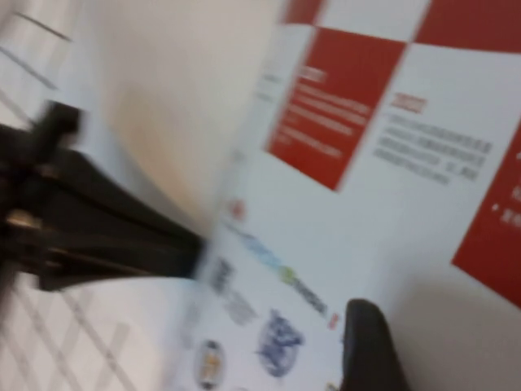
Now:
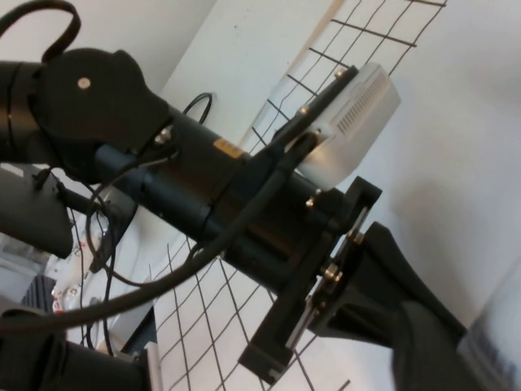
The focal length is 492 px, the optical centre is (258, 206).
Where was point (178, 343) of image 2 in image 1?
out of view
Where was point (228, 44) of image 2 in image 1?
out of view
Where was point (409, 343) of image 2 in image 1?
on the gripper
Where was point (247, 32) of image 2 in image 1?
out of view
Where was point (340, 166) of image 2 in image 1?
moved
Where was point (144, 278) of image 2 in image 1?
out of view
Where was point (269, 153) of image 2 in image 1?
moved
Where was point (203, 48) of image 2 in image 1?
out of view
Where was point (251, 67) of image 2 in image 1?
out of view
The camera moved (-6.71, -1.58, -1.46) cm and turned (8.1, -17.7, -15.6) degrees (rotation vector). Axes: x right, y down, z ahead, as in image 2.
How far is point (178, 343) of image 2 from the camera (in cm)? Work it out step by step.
Match in image 1: out of view, so can't triangulate
Depth ~ 54.4 cm
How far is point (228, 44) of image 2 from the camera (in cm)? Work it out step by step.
Match in image 1: out of view, so can't triangulate
Depth ~ 94.7 cm
